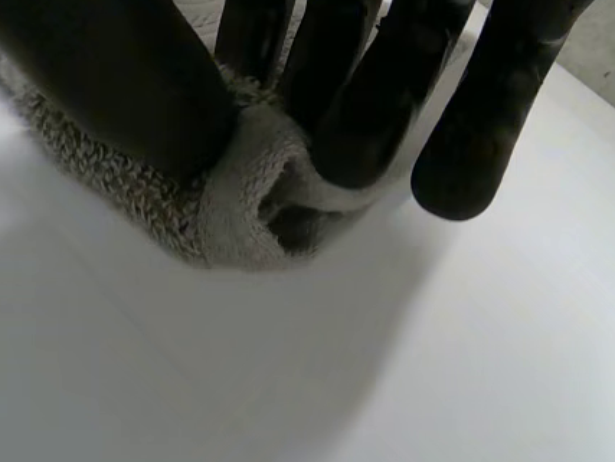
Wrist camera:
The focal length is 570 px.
### Work out how far the surface at [599, 324] is from the camera's viewpoint.
355 millimeters.

### Work out how far the surface at [409, 380] is from the camera's viewpoint.
271 millimeters.

### Work out how far the surface at [401, 396] is from the camera's viewpoint.
264 millimeters.

### Work out how far the surface at [513, 363] is from the camera's viewpoint.
307 millimeters.

